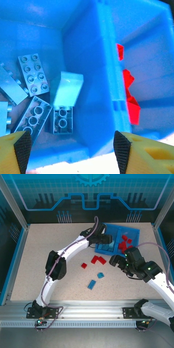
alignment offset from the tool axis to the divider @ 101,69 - right by 35 mm and up by 14 mm
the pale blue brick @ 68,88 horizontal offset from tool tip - left by 7 mm
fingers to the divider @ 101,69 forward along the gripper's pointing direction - 97 mm
